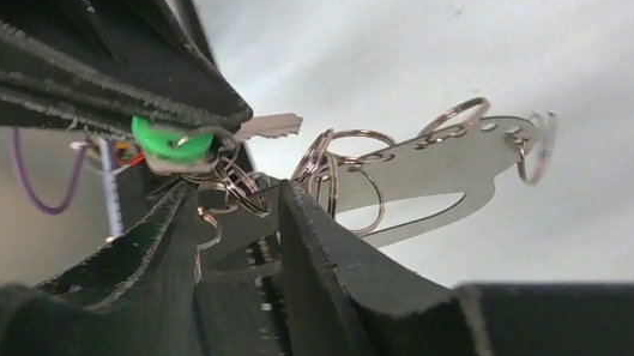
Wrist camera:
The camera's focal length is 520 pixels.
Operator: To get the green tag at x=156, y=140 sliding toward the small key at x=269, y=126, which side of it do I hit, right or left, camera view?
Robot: left
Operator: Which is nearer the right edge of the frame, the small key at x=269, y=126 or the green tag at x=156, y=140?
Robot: the small key
